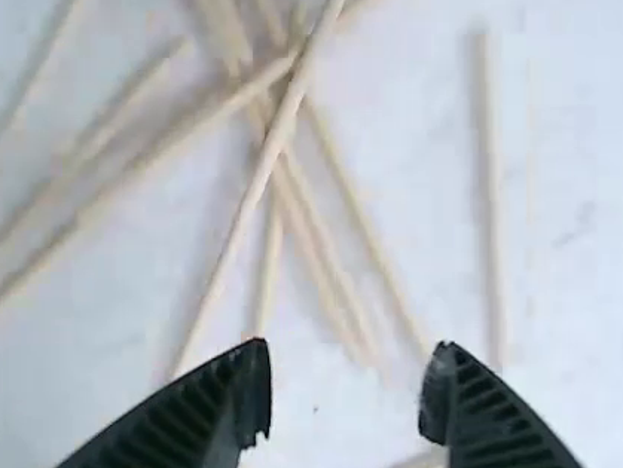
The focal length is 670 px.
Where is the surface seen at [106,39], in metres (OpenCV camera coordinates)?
(-0.069, -0.066, 0.227)

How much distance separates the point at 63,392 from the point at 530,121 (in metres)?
0.195

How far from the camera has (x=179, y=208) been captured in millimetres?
235

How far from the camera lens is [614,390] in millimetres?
262

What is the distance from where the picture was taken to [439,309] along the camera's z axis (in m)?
0.250

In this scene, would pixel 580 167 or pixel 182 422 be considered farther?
pixel 580 167

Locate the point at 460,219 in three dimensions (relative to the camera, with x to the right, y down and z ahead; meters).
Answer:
(0.055, -0.005, 0.248)

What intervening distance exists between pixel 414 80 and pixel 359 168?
1.45 inches

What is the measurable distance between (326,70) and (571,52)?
0.091 metres

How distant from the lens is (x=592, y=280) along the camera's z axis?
0.841ft

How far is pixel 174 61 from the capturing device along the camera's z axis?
0.230m

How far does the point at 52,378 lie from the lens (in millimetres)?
236

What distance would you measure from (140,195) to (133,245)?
0.71 inches

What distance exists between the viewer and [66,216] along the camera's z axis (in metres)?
0.230

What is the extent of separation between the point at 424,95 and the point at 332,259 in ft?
0.221

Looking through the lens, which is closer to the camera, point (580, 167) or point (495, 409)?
point (495, 409)

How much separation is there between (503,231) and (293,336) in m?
0.087

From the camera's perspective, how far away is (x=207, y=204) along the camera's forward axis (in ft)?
0.774

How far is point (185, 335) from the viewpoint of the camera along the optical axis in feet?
0.788

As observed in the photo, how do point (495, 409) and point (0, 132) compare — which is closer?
point (495, 409)

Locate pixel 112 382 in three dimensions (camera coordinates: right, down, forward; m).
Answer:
(-0.072, 0.053, 0.239)
